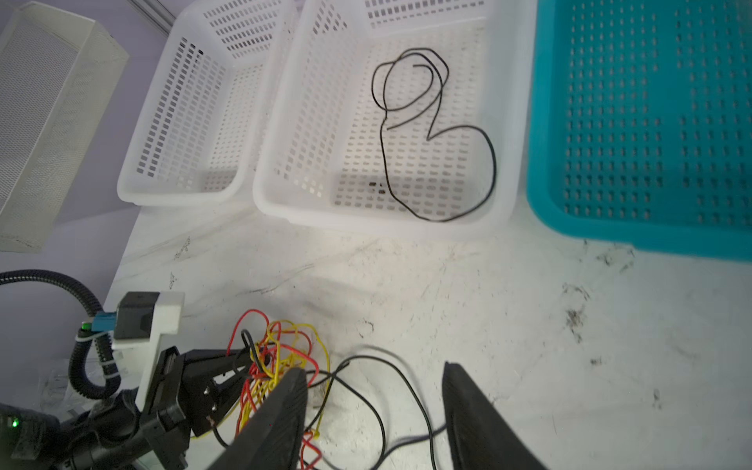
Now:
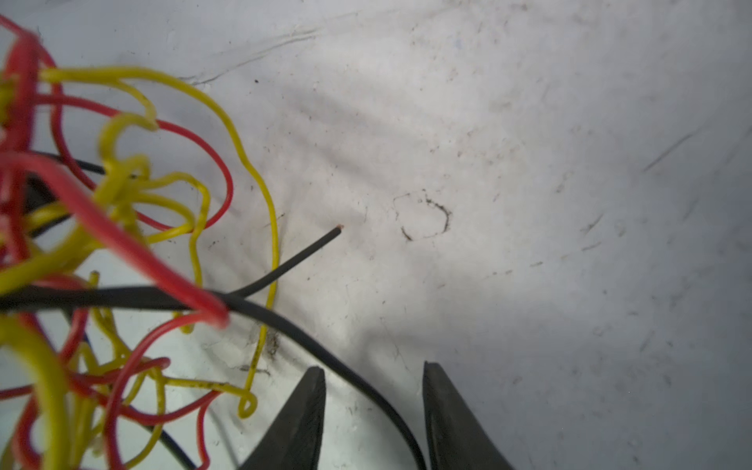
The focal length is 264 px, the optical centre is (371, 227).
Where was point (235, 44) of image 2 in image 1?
[281, 272]
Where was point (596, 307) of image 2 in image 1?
[417, 344]
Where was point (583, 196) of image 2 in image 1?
[407, 310]
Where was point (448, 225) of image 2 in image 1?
[373, 328]
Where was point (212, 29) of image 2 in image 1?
[270, 266]
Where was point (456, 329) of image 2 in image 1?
[383, 365]
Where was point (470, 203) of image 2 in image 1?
[378, 319]
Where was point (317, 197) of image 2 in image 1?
[327, 329]
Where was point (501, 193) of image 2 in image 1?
[386, 314]
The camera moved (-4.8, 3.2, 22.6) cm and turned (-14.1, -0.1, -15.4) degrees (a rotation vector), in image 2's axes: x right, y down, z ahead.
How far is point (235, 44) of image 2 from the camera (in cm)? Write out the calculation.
Same point in image 1: (281, 272)
Lens distortion: small, but non-square pixels can throw off triangulation
Estimated depth ≈ 15.5 cm
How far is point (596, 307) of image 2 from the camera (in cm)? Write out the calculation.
Same point in image 1: (417, 344)
Lens distortion: small
Corrected for the turn = (417, 344) rotated by (14.1, 0.1, 15.4) degrees = (392, 281)
Shift in x = 392 - 596 = -204 px
Pixels from centre = 392 - 371 = 21 px
Depth = (focal length · move right - pixels from centre · move ahead) / shift = (264 · (-4.8) - 21 · 22.6) / (-204) = (-1267.2 - 474.6) / (-204) = -1741.8 / (-204) = 8.5 cm
